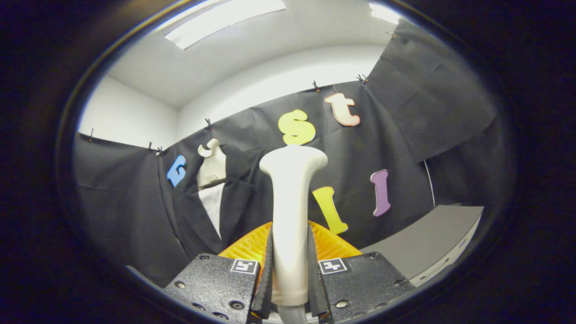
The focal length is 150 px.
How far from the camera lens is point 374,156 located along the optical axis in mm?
721

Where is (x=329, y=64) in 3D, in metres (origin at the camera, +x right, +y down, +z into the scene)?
(0.361, -1.097, 1.035)

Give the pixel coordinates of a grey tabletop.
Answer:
[428, 238]

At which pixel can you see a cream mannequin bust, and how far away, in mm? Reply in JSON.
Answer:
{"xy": [211, 166], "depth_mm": 342}

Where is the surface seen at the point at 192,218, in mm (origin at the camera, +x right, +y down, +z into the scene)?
(-246, 154, 269)

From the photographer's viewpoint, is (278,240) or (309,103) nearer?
(278,240)

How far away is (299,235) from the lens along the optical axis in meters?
0.111

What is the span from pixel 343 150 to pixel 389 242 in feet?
1.893

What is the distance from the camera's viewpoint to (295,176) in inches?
5.77

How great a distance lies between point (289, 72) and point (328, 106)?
729mm

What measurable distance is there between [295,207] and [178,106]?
2.419m

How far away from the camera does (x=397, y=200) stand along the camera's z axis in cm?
65.3

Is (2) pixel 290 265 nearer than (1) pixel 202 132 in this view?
Yes

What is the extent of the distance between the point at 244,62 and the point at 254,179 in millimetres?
1803

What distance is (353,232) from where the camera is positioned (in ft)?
2.198

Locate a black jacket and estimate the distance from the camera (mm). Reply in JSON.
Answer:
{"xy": [234, 198], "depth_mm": 282}

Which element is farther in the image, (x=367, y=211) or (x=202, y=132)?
(x=202, y=132)

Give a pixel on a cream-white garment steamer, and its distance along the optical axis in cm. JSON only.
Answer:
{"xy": [291, 198], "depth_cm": 13.3}

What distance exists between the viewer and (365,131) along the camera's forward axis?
753 mm

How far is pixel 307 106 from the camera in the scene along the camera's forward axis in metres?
0.850

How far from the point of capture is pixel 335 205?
0.716m
